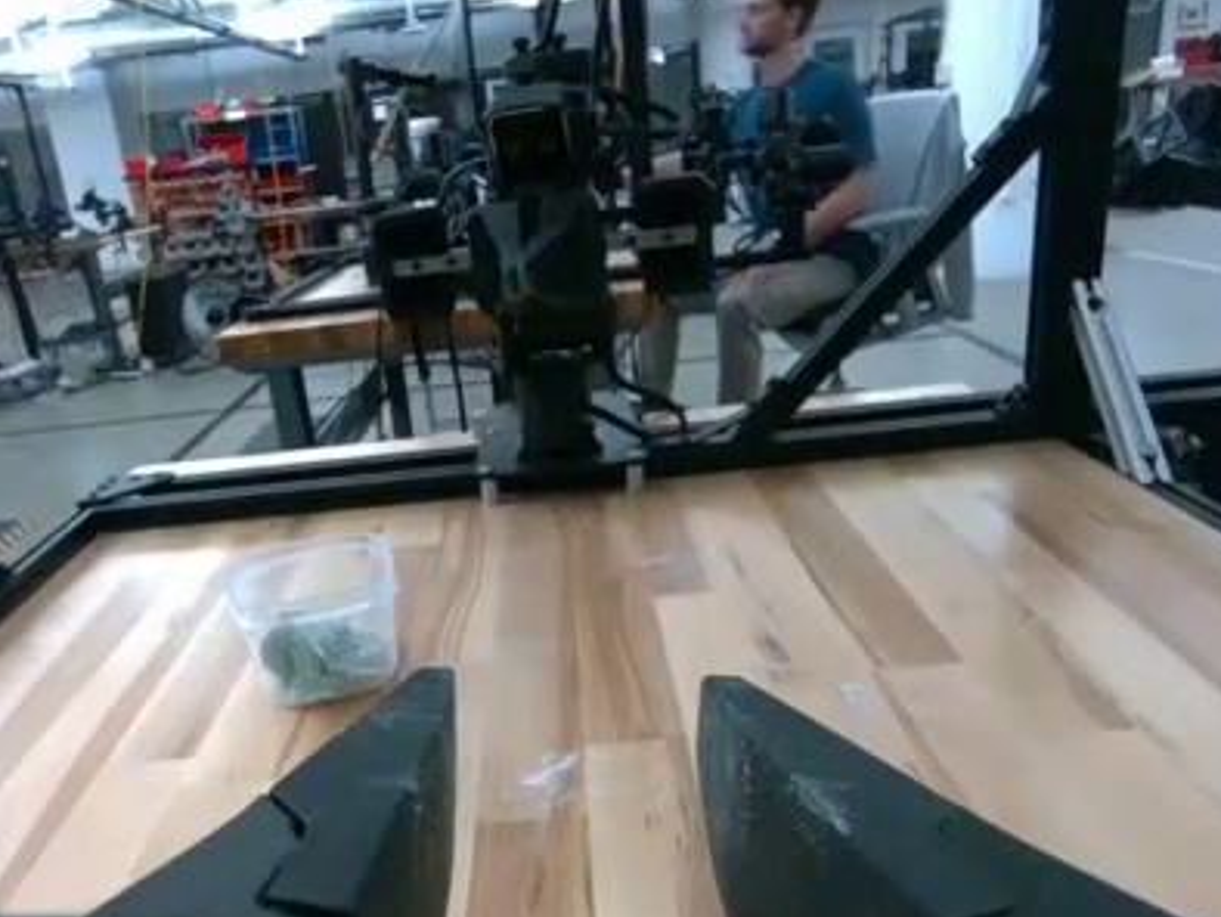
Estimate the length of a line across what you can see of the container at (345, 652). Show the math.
Actual span ≈ 7.4 cm
Edges: (245, 639), (396, 601)
Span in the image = √((396 − 245)² + (639 − 601)²) = 156 px
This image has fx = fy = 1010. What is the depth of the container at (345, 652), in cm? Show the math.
Depth = focal length × actual span ÷ span in the image = 1010 × 7.4 ÷ 156 = 47.9 cm
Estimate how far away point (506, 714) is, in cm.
46.9
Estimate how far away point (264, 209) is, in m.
4.559
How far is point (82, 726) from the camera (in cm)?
50.4
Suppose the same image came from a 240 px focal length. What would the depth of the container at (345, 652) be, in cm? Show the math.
Depth = focal length × actual span ÷ span in the image = 240 × 7.4 ÷ 156 = 11.4 cm
